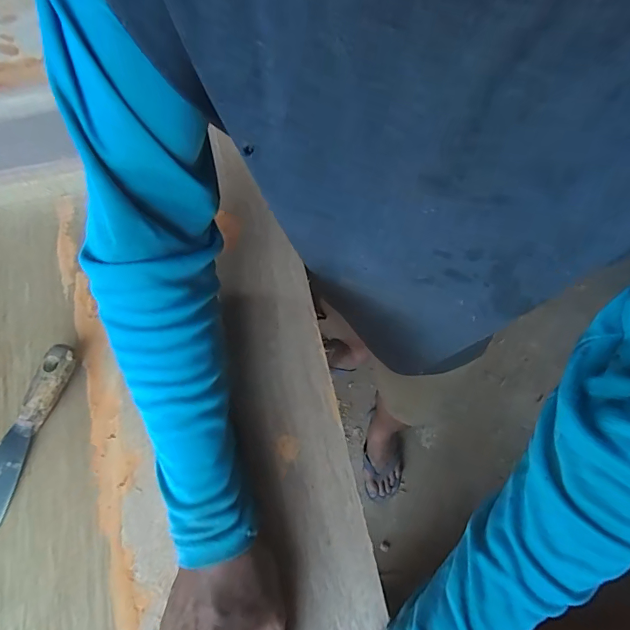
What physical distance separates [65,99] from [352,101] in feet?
0.535

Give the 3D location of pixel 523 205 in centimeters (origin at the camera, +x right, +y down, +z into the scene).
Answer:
(12.0, -6.3, 24.5)

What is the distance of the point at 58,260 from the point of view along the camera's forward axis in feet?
1.480

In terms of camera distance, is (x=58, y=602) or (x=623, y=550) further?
(x=58, y=602)

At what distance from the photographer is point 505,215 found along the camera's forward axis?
26.0 centimetres

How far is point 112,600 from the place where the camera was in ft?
1.098

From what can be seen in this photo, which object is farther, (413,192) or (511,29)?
(413,192)

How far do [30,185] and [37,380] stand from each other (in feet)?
0.840

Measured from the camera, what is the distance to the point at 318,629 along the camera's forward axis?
324mm

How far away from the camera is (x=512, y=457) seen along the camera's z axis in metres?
1.219

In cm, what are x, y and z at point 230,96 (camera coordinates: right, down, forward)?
(-4.9, -12.6, 24.6)

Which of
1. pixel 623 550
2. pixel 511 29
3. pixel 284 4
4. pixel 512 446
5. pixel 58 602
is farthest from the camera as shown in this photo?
pixel 512 446

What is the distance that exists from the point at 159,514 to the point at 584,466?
32.6 centimetres

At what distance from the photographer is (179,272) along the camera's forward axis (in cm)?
30.6

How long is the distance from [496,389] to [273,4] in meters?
1.264

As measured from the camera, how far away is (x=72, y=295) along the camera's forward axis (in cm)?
44.1

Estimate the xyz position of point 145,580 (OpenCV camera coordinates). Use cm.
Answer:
(-14.0, 21.9, 34.1)

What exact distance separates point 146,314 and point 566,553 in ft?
1.023

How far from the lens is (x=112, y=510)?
0.359 m

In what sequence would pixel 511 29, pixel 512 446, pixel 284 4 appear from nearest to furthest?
1. pixel 511 29
2. pixel 284 4
3. pixel 512 446

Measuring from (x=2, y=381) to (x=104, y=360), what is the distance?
0.098 meters

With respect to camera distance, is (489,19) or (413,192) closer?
(489,19)

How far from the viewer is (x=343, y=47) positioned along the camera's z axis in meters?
0.192
